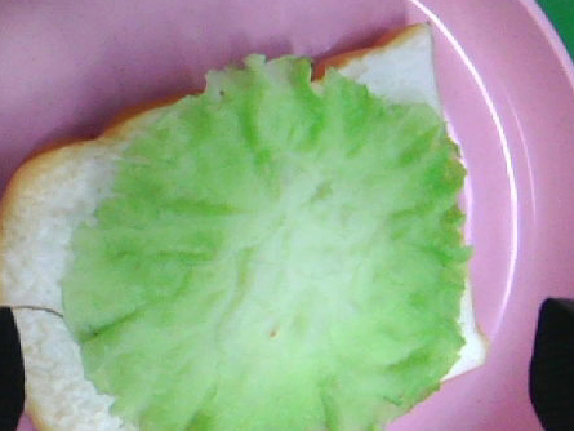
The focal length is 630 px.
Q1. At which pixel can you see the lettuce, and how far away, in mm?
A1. 267,300, 174mm

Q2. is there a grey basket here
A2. Nope.

